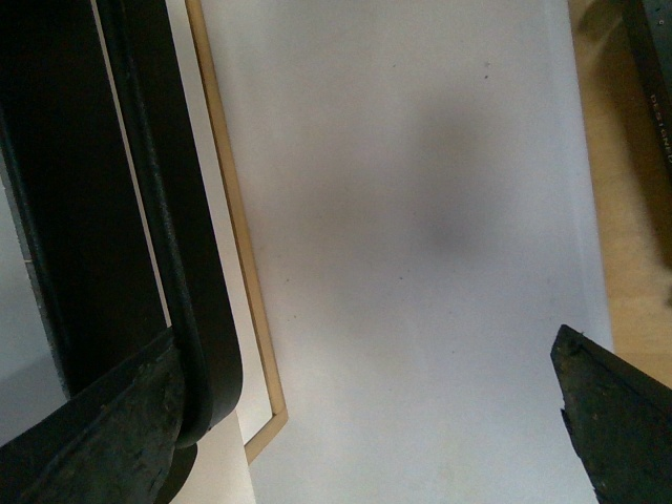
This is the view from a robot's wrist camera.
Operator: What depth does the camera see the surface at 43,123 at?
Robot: 9.4 cm.
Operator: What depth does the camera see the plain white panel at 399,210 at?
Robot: 25.5 cm.
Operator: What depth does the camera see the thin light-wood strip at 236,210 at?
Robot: 29.3 cm.
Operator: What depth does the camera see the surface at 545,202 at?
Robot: 22.6 cm.
